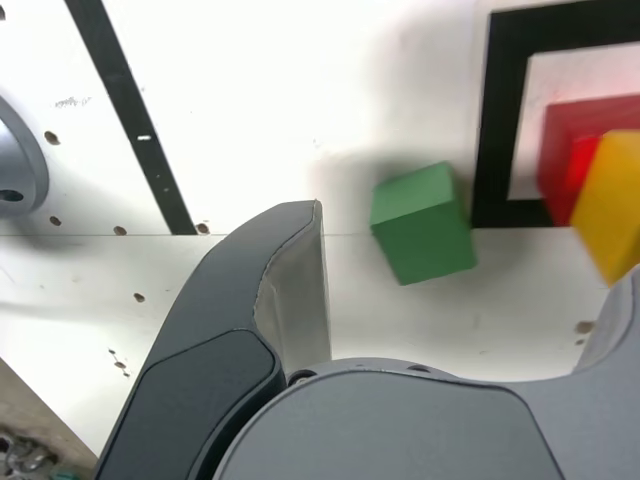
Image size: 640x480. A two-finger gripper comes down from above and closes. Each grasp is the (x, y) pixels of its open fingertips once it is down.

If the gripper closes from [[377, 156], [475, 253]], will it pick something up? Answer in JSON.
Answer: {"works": true}

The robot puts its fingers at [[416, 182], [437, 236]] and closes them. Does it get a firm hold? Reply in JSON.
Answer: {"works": false, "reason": "too_narrow"}

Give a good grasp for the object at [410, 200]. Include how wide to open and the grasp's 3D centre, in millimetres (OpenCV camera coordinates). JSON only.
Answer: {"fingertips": [[345, 216], [503, 200]], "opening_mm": 80, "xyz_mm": [54, -17, 203]}

